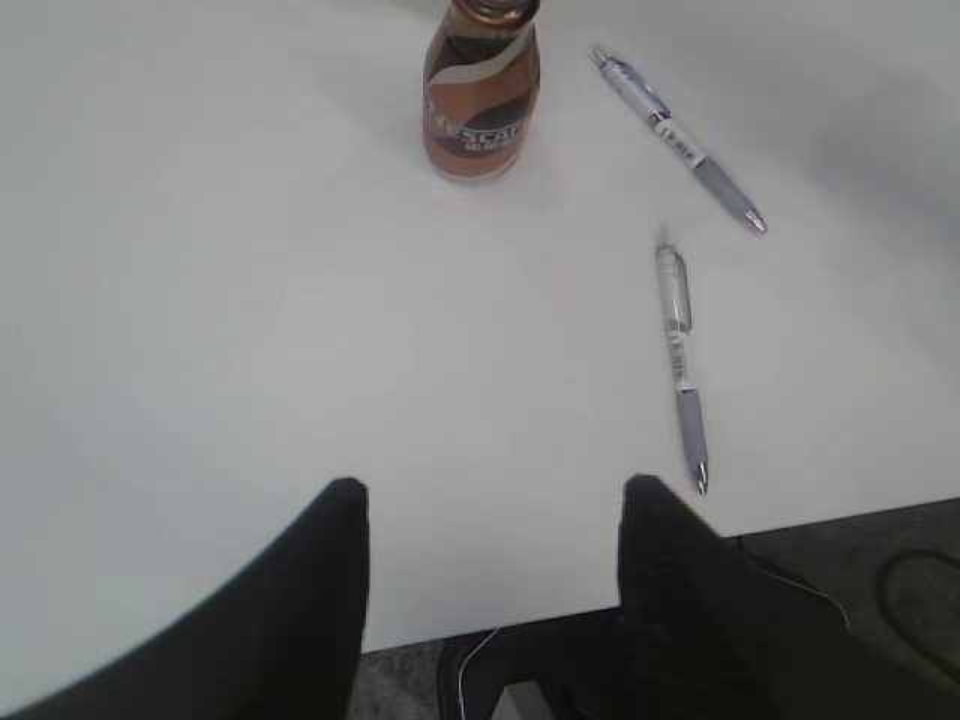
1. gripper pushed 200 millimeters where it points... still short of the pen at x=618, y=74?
yes
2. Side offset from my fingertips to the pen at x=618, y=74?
78 millimeters to the right
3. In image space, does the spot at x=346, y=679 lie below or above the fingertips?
below
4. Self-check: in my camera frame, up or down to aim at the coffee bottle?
up
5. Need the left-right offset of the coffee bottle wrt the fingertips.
3 millimeters to the left
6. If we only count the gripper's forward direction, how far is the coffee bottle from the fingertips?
245 millimeters
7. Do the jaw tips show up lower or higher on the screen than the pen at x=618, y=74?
lower
